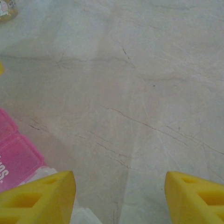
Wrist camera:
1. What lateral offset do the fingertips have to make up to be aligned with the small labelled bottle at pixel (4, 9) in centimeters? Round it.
Left 13cm
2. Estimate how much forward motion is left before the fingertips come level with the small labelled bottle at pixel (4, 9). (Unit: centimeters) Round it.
16cm
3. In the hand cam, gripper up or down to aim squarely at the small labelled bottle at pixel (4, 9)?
Up
